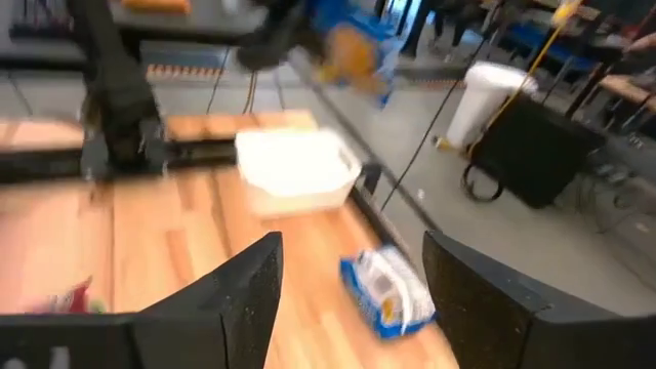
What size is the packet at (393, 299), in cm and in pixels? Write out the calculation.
Physical span ≈ 12.3 cm
Edge pixels: (364, 251), (413, 332)
Span in the image = √((413 − 364)² + (332 − 251)²) = 95 px
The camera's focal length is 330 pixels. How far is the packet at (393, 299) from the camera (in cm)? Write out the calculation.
Distance = focal length × physical span / span in the image = 330 × 12.3 / 95 = 42.7 cm
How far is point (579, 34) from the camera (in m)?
2.357
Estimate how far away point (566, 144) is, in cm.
201.6
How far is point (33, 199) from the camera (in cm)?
47.5
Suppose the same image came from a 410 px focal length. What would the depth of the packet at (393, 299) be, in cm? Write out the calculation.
Distance = focal length × physical span / span in the image = 410 × 12.3 / 95 = 53.1 cm
